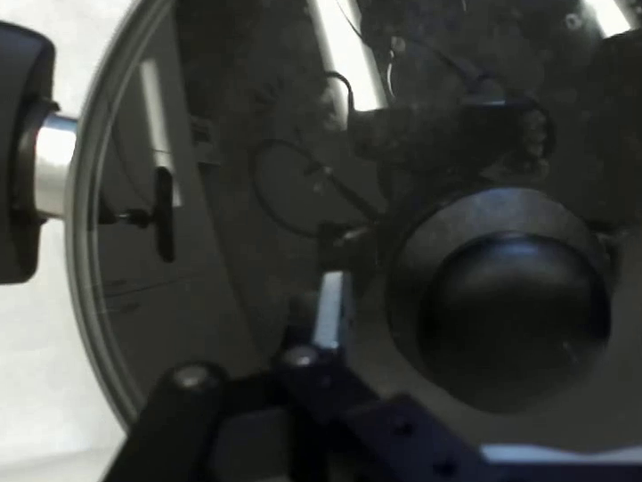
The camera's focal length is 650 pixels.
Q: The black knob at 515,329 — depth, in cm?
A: 14.6 cm
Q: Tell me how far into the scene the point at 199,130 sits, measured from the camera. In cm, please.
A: 18.6 cm
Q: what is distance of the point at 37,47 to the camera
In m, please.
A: 0.203 m
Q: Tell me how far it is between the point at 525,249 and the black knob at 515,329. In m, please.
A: 0.019 m
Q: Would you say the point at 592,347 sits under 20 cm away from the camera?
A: yes
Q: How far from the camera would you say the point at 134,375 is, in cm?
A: 21.8 cm
